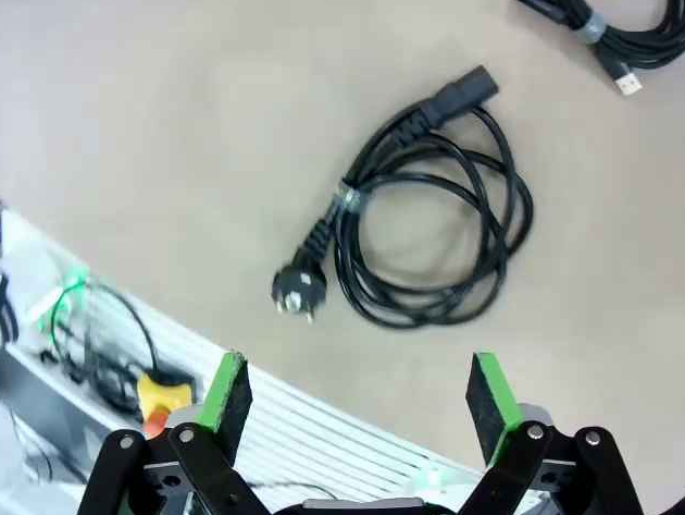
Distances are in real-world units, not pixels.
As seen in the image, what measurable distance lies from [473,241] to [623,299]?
12.7 centimetres

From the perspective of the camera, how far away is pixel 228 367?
124 millimetres

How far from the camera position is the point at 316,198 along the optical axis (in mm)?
253

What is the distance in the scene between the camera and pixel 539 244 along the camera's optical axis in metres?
0.234

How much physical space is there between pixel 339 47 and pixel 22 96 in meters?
0.306

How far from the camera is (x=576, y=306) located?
0.804 feet

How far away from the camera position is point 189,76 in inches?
9.18

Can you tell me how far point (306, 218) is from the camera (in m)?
0.260

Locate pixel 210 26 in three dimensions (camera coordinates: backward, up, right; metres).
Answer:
(-0.217, 0.149, -0.085)

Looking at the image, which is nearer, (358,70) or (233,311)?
(358,70)

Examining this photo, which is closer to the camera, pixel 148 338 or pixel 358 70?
pixel 358 70

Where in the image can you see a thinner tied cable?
(603,24)

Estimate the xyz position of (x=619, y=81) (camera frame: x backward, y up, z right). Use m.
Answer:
(-0.176, 0.104, 0.162)

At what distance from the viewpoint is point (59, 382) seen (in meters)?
0.580

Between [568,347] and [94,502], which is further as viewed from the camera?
[568,347]

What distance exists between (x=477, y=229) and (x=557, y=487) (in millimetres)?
175

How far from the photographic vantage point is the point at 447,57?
20.1 cm

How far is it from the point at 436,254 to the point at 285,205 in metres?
0.104
